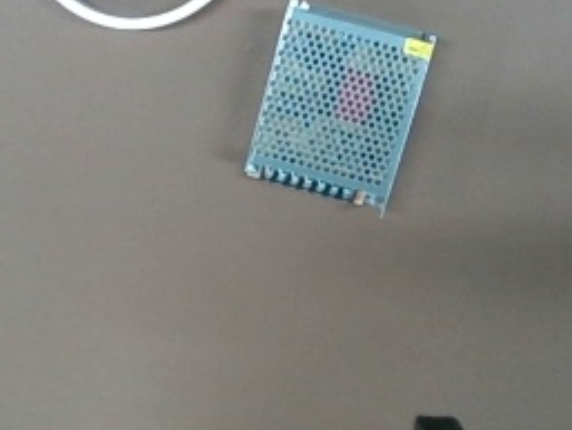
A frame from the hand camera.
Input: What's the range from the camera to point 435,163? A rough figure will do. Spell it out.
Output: Sixty-four centimetres
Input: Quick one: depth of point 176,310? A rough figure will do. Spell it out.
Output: Sixty-six centimetres
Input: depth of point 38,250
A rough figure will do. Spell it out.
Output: Sixty-four centimetres
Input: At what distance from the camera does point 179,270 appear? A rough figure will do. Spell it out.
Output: Sixty-five centimetres
